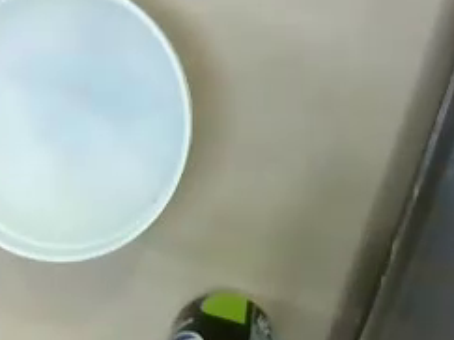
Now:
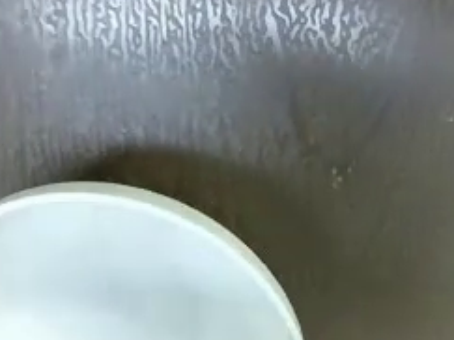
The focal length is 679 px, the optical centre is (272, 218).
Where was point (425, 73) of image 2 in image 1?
out of view
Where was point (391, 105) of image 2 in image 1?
out of view
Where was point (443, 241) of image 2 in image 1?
out of view
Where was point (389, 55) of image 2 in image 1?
out of view
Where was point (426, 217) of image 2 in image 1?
out of view
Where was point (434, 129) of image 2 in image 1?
out of view
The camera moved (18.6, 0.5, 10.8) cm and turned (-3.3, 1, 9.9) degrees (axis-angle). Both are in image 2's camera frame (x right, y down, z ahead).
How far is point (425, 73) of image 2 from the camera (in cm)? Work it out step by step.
In image 1: out of view, so can't triangulate
Depth ~ 20.0 cm
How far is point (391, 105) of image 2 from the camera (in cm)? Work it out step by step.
In image 1: out of view, so can't triangulate
Depth ~ 20.3 cm
